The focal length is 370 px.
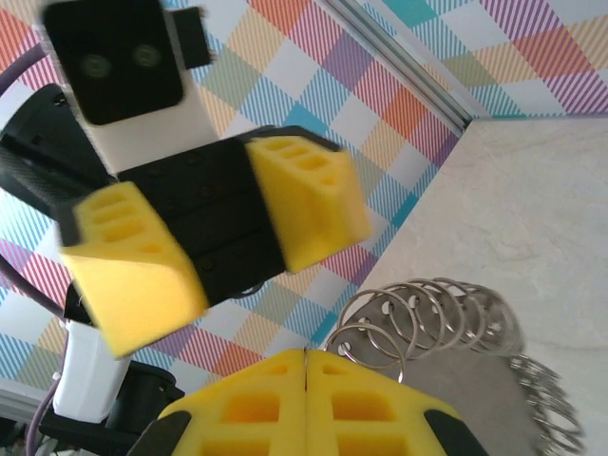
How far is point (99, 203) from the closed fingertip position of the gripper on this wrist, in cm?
8.3

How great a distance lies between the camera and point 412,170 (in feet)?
2.91

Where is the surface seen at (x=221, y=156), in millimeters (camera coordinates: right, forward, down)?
(-34, 162, -32)

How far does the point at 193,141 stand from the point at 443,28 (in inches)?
25.25

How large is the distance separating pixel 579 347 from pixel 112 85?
0.53 metres

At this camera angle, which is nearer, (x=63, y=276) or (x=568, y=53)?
(x=568, y=53)

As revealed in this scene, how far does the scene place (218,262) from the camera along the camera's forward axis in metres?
0.17

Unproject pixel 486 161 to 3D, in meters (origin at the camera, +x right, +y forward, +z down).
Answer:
(0.363, 0.719, -0.130)

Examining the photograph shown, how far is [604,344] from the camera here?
0.42m

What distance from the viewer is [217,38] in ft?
2.27

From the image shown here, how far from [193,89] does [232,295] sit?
91mm

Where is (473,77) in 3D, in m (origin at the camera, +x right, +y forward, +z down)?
(0.336, 0.715, -0.293)

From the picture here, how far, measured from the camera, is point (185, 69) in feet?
0.50

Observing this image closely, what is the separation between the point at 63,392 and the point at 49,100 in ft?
0.94

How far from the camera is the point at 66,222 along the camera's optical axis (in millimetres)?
108

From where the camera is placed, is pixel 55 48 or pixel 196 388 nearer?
pixel 55 48

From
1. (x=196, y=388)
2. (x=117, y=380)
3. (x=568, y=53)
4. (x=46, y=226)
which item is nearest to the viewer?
(x=117, y=380)

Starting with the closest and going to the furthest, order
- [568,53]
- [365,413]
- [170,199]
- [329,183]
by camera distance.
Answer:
[365,413], [329,183], [170,199], [568,53]

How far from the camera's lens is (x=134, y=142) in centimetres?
15.2

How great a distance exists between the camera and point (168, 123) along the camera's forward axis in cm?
15.6

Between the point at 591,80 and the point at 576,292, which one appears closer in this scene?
the point at 576,292

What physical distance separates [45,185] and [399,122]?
2.512 feet

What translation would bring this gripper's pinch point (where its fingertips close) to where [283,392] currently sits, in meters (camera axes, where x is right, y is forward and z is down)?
(-0.004, -0.023, -0.004)

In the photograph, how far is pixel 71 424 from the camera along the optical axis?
1.229 ft

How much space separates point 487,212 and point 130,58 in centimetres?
64.9

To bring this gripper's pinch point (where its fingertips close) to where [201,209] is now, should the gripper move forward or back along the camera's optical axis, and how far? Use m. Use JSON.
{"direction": "forward", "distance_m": 0.068}

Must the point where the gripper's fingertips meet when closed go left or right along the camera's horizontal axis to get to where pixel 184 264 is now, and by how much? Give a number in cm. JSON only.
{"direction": "left", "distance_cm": 2.9}
